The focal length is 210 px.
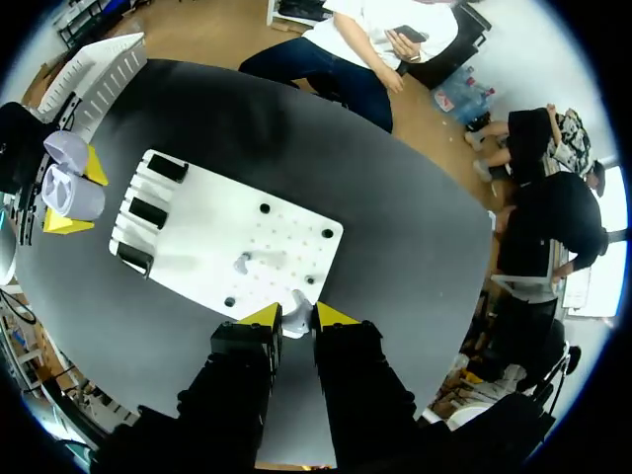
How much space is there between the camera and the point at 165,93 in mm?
235

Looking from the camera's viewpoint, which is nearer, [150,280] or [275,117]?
[150,280]

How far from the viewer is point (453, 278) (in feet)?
1.013

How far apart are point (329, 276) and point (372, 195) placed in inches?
5.11

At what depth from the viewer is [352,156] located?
0.283 metres

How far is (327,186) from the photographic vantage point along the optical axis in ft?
0.893

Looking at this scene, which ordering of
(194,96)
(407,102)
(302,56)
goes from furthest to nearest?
1. (407,102)
2. (302,56)
3. (194,96)

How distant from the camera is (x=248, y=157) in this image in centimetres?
25.5

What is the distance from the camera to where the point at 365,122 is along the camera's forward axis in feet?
0.965

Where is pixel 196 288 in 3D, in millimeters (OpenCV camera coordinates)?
(-132, 71, 223)

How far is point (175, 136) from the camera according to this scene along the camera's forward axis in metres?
0.236

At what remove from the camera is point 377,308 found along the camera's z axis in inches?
10.75

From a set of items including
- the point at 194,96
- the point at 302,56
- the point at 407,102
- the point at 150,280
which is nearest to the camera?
the point at 150,280

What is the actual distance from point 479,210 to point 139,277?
630 millimetres

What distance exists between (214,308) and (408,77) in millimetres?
2076

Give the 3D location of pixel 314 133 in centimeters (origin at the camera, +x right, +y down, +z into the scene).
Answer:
(1.4, -13.7, 27.5)

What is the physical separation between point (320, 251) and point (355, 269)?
0.056 m

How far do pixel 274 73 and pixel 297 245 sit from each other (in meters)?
0.717

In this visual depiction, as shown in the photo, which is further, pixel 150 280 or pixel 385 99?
pixel 385 99

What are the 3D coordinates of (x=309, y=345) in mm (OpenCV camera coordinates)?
(7, 154, 251)

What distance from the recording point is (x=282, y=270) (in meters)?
0.245

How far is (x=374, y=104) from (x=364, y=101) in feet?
0.119

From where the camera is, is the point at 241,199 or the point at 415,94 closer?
the point at 241,199
